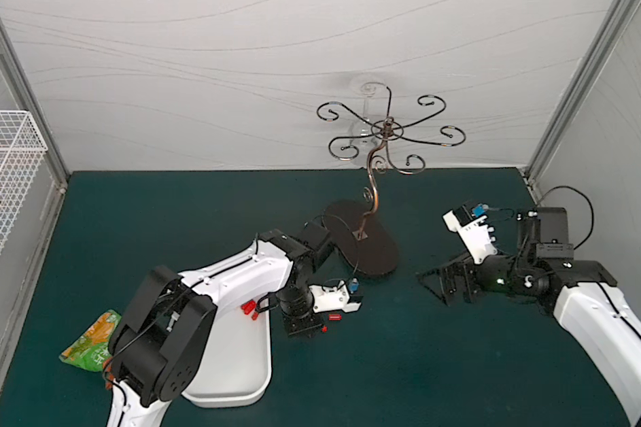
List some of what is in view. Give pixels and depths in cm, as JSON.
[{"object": "metal scroll hook stand", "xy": [355, 228], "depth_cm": 108.6}]
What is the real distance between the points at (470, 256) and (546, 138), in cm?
59.0
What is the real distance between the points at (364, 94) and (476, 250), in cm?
35.4
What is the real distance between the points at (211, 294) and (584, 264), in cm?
46.3
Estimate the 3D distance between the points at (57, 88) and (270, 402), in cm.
78.6
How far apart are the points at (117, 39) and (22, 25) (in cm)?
17.5
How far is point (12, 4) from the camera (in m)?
0.929
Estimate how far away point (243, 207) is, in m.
1.176
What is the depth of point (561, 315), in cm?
59.4
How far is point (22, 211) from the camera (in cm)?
75.0
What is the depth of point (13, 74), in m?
1.013
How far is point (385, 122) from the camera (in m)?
0.864
